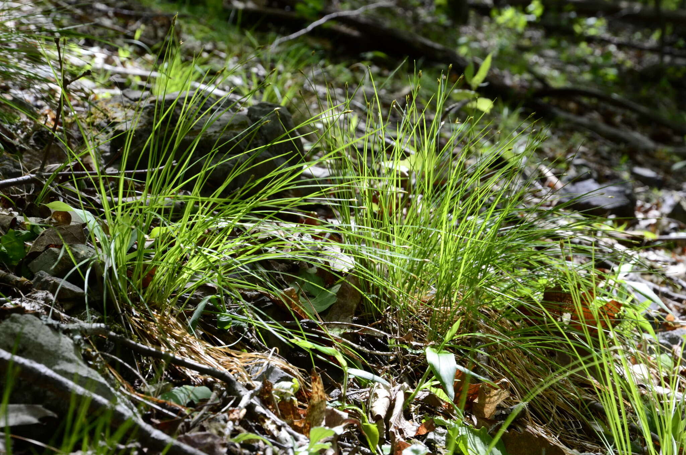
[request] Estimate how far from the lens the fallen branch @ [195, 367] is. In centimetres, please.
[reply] The camera is 62.5 cm from the fallen branch @ [195, 367].
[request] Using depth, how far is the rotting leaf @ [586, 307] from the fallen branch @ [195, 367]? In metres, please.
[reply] Somewhere around 0.493 m.
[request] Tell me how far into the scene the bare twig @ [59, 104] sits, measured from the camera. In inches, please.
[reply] Around 32.0 in.
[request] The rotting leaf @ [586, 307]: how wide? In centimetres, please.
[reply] Probably around 5.3 cm.
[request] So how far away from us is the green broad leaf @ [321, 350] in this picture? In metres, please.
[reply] About 0.693 m.
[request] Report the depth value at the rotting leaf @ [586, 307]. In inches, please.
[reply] About 32.6 in from the camera.
